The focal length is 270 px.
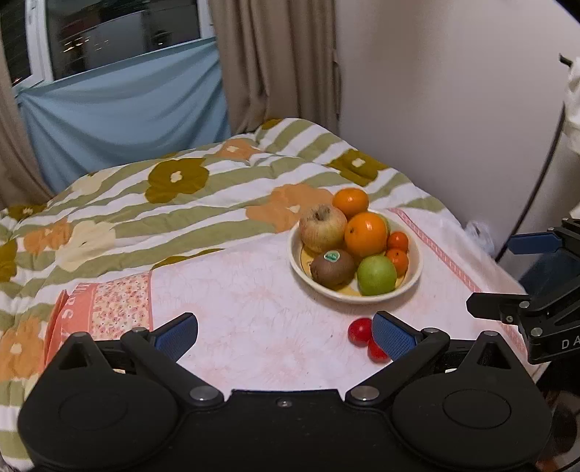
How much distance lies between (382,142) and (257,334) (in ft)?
3.978

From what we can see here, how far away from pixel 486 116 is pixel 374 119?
62.7 cm

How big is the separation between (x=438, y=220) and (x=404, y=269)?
0.172m

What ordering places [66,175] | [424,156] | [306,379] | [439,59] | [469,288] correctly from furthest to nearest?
1. [66,175]
2. [424,156]
3. [439,59]
4. [469,288]
5. [306,379]

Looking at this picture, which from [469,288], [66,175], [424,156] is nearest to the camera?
[469,288]

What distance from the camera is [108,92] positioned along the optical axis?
1037 mm

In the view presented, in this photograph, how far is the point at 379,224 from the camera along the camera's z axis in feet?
1.132

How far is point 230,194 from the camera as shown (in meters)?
0.867

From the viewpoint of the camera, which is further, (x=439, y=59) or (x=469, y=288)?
(x=439, y=59)

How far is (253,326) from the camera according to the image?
321 mm

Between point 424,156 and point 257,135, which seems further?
point 257,135

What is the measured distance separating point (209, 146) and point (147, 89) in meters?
0.498

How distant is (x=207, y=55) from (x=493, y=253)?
1.597 m

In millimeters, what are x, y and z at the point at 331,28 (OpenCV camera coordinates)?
(226, -1115, 1140)

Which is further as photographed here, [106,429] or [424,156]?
[424,156]

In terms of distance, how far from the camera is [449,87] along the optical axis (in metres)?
0.777

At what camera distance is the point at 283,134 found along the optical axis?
1179 millimetres

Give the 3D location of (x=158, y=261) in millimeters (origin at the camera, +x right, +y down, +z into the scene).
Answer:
(-359, 66, 685)

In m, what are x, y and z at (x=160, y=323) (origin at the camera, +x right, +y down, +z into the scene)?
(-0.174, 0.115, 0.323)

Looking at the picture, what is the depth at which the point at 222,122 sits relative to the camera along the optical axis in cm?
144.1

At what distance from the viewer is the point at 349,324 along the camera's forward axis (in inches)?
12.57

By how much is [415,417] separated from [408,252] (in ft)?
1.242

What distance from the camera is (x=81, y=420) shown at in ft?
0.120
